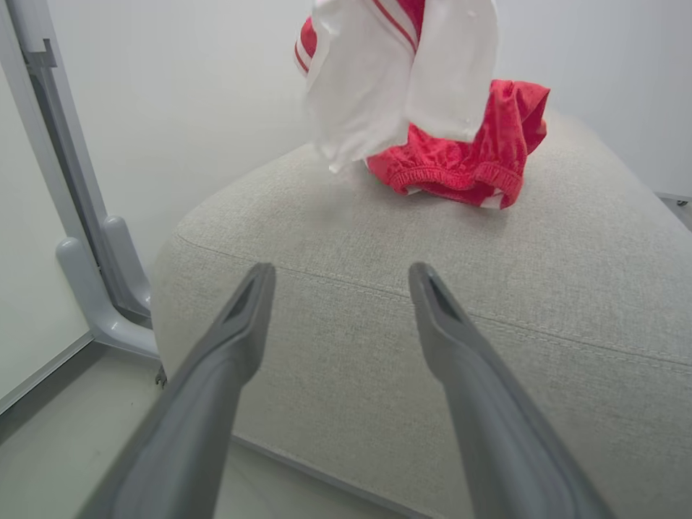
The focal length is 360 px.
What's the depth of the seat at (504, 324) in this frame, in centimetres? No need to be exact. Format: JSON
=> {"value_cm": 24}
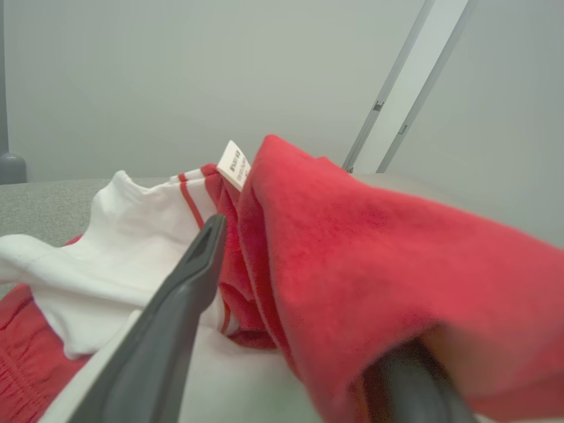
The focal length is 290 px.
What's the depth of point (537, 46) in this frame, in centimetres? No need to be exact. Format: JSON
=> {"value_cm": 77}
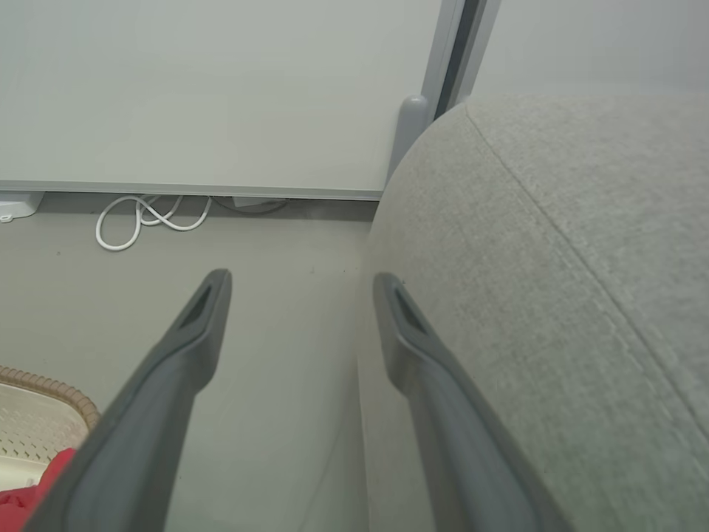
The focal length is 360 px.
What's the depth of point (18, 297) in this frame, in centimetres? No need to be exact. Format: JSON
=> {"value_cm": 47}
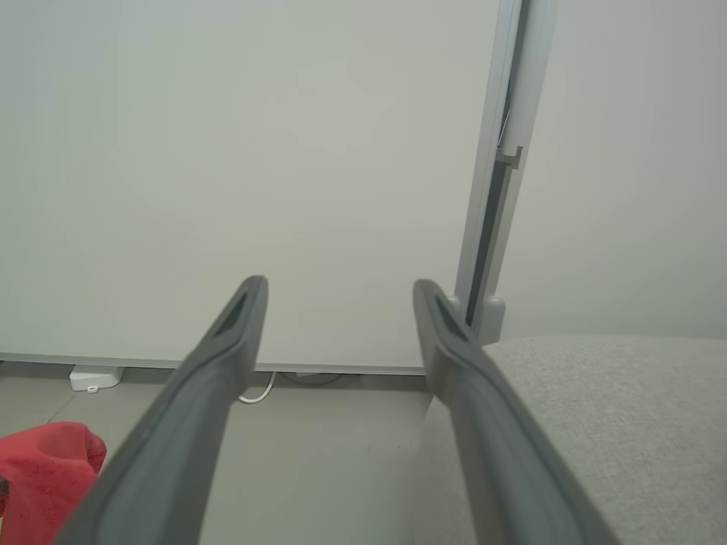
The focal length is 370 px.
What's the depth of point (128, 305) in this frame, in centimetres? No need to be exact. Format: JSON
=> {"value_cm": 66}
